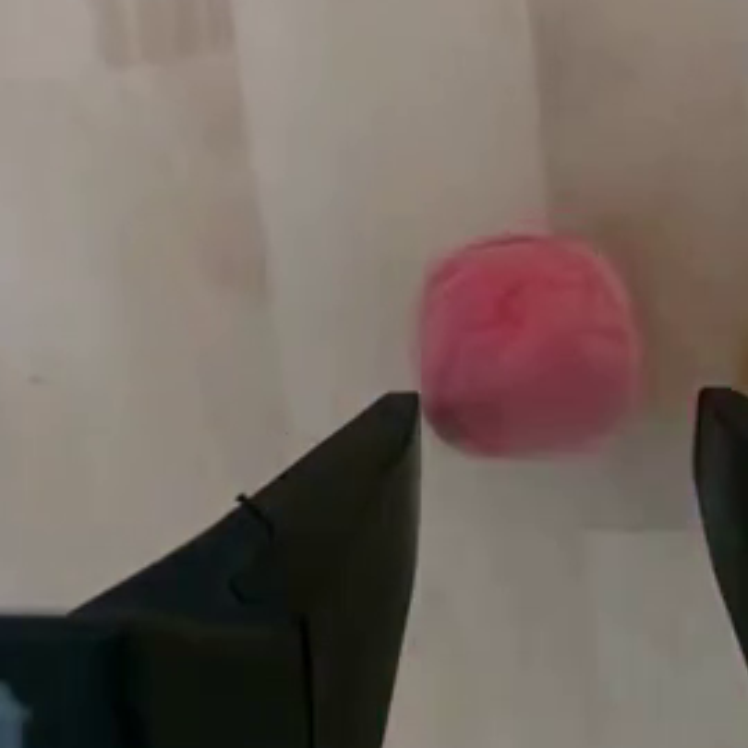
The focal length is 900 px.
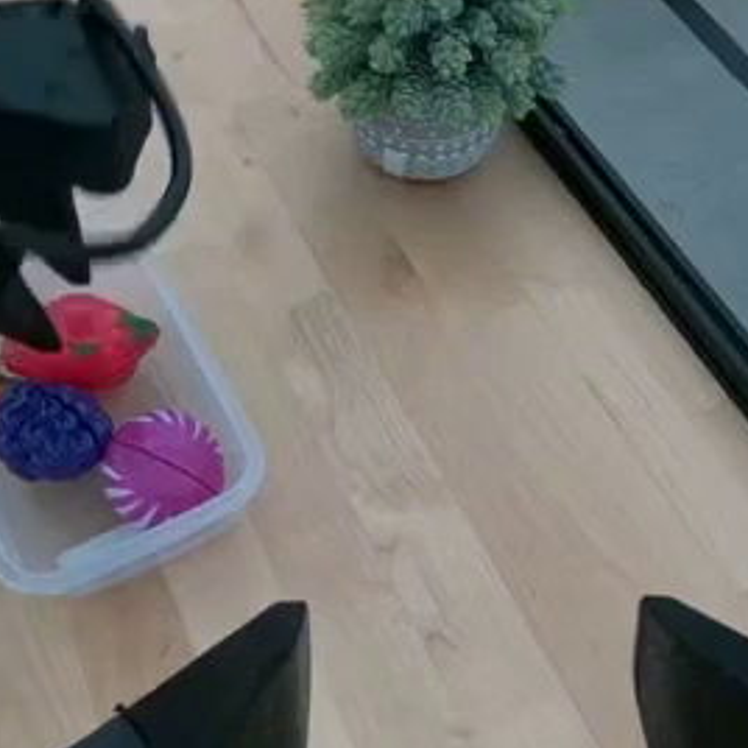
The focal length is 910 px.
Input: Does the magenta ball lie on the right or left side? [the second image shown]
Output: Left
